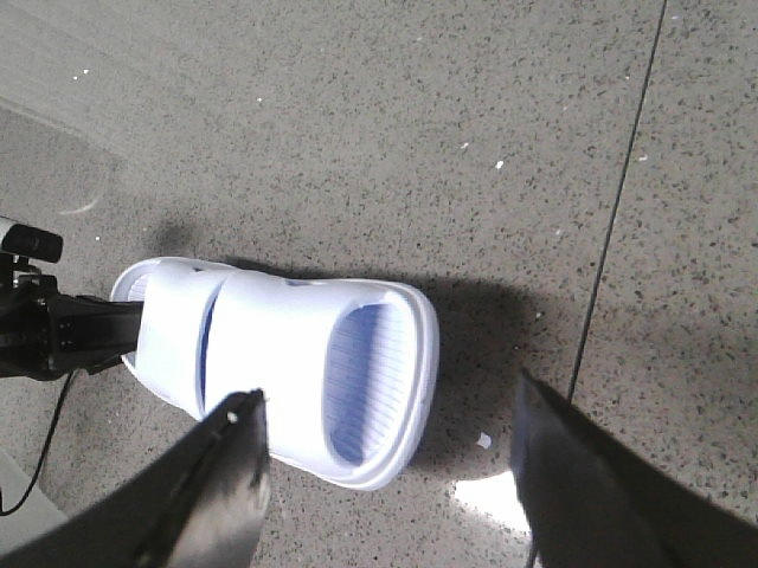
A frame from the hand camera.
What's the straight-line gap from fingertip to the slippers seen at 296,355 in cm?
=> 16.3 cm
